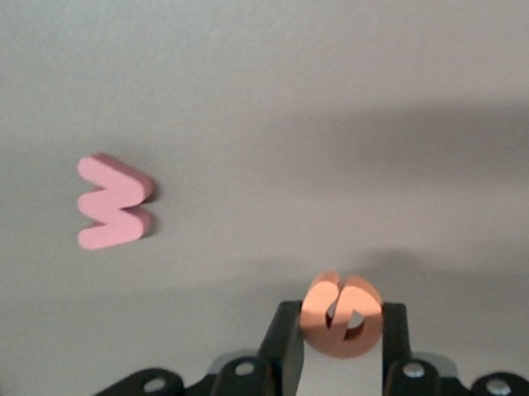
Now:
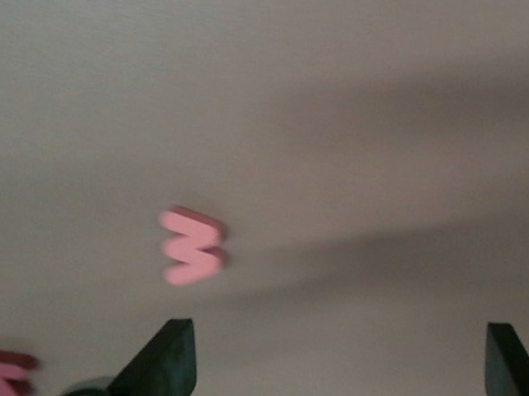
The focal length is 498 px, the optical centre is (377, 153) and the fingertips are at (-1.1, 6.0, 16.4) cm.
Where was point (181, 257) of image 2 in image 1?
[95, 215]
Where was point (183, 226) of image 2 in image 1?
[104, 177]
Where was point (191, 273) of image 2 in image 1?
[105, 236]
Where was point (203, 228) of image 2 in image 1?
[128, 183]
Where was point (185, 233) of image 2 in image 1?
[105, 187]
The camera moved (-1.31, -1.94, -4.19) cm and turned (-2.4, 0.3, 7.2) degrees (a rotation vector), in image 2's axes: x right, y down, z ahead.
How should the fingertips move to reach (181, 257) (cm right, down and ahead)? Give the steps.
In image 1: (95, 215)
Lens distortion: small
Without the rotation = (95, 215) rotated by (2.4, -0.3, -7.2) degrees = (102, 229)
Disparity in x = 102 − 181 = -79 px
Pixels from centre = 102 − 377 = -275 px
Depth = (focal length × move right − pixels from centre × move ahead) ÷ disparity = (498 × (-1.31) − (-275) × (-4.19)) ÷ (-79) = (-652.38 − 1152.25) ÷ (-79) = -1804.63 ÷ (-79) = 22.8 cm
Right of the camera = (x − centre x) × depth ÷ focal length = (181 − 377) × 22.8 ÷ 498 = -9.0 cm
Down from the camera = (y − centre y) × depth ÷ focal length = (257 − 153) × 22.8 ÷ 498 = 4.8 cm
From the fingertips = (right, down, depth) − fingertips = (-9.0, 4.8, 22.8) − (-1.1, 6.0, 16.4) = (-7.9, -1.2, 6.4) cm
Would closing now pinch that exact spot? no
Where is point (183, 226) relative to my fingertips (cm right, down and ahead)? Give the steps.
In image 1: (104, 177)
Lens distortion: small
Without the rotation = (104, 177) rotated by (2.4, -0.3, -7.2) degrees = (105, 190)
Disparity in x = 105 − 183 = -78 px
Pixels from centre = 105 − 377 = -272 px
Depth = (focal length × move right − pixels from centre × move ahead) ÷ disparity = (498 × (-1.31) − (-272) × (-4.19)) ÷ (-78) = (-652.38 − 1139.68) ÷ (-78) = -1792.06 ÷ (-78) = 23.0 cm
Right of the camera = (x − centre x) × depth ÷ focal length = (183 − 377) × 23.0 ÷ 498 = -9.0 cm
Down from the camera = (y − centre y) × depth ÷ focal length = (226 − 153) × 23.0 ÷ 498 = 3.4 cm
From the fingertips = (right, down, depth) − fingertips = (-9.0, 3.4, 23.0) − (-1.1, 6.0, 16.4) = (-7.9, -2.6, 6.6) cm
Would closing now pinch that exact spot? no
